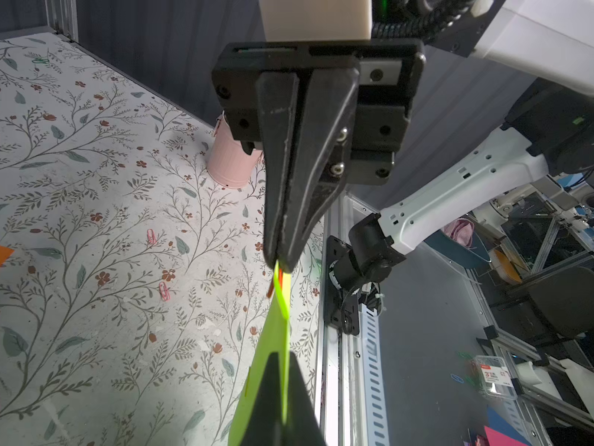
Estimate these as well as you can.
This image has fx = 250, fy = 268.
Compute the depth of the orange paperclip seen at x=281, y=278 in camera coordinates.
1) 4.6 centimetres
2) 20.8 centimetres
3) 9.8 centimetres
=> 3
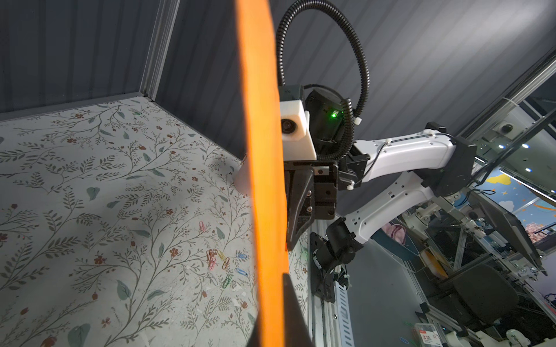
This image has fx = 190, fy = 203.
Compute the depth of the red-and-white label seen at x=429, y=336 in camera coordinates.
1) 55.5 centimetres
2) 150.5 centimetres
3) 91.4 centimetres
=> 1
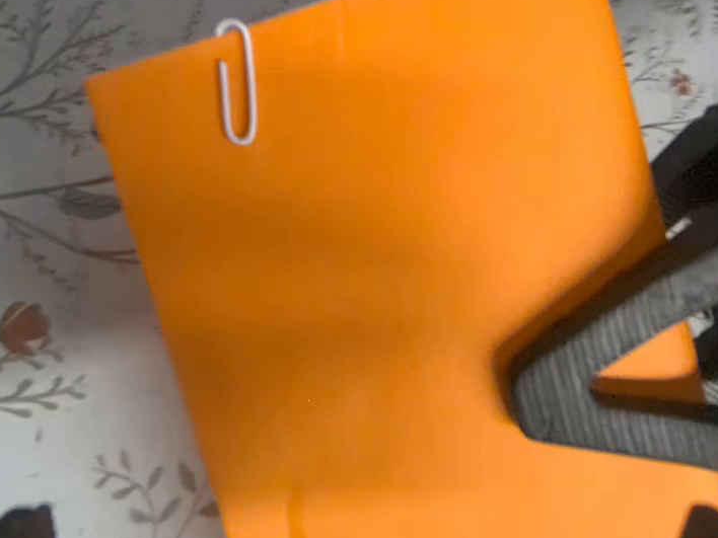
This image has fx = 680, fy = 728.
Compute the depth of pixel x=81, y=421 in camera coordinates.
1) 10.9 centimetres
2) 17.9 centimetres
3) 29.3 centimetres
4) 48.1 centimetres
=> 2
